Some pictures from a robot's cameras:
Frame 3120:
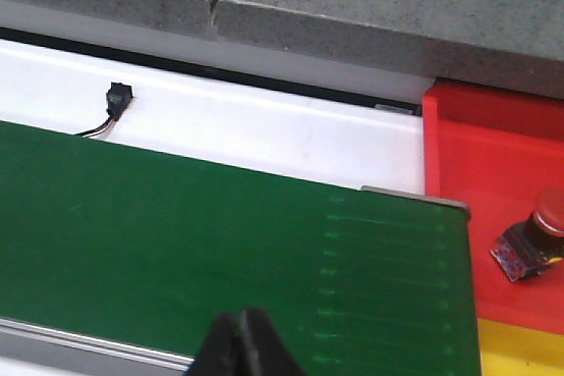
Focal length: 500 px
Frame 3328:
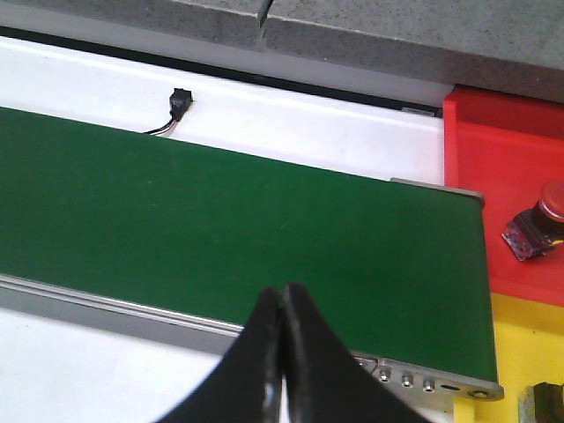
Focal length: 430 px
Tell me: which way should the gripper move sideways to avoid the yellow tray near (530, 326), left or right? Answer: left
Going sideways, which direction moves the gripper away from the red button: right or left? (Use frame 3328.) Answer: left
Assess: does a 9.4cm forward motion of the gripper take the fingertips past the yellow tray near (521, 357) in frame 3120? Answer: no
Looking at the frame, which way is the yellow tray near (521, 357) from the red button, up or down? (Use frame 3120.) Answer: down
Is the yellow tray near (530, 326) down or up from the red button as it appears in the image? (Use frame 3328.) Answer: down
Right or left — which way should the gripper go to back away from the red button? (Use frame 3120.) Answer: left
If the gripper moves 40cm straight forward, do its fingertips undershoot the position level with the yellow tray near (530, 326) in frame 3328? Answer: no
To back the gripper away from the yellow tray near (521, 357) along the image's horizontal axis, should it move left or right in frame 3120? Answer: left
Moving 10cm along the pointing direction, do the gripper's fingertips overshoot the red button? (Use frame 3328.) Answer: no
